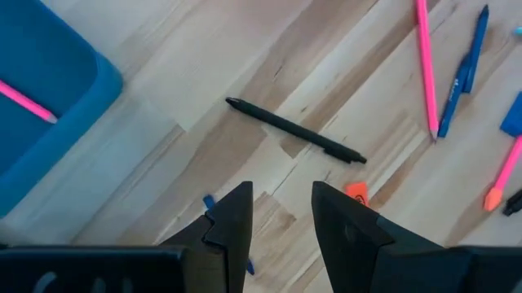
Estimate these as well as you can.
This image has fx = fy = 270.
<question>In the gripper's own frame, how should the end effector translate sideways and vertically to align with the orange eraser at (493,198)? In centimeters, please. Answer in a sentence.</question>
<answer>The sideways and vertical offset from the gripper's axis to the orange eraser at (493,198) is 24.1 centimeters right and 9.2 centimeters down.</answer>
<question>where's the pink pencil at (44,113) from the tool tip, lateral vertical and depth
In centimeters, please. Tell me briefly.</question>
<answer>Approximately 18.7 centimeters left, 1.0 centimeters up and 11.1 centimeters forward.</answer>
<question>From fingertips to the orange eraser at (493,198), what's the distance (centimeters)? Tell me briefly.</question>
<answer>Around 30.1 centimeters to the orange eraser at (493,198).</answer>
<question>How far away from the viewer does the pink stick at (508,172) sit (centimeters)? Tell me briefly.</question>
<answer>Looks like 28.6 centimeters.</answer>
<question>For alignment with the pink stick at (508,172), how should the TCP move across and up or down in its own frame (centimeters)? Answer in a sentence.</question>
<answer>The in-plane displacement from the gripper axis to the pink stick at (508,172) amounts to 25.8 centimeters right and 6.6 centimeters down.</answer>
